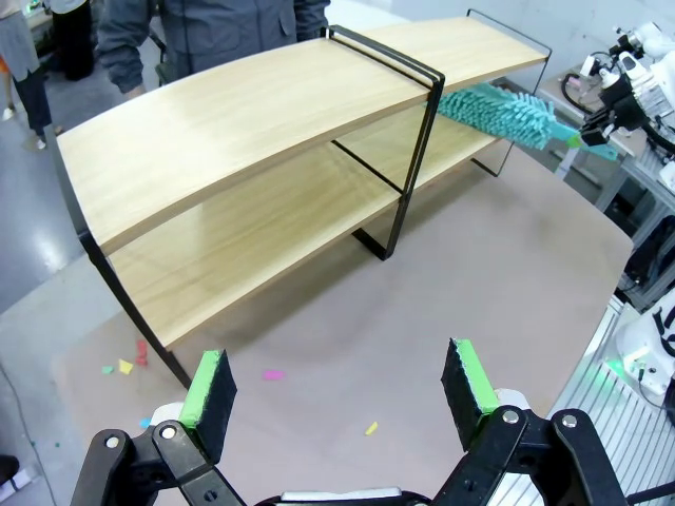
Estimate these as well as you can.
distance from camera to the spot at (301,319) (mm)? 606
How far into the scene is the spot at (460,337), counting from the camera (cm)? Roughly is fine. 61
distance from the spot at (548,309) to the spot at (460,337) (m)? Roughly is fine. 0.21
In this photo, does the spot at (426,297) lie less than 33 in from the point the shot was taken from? Yes.
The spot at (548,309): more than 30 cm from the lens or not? Yes.
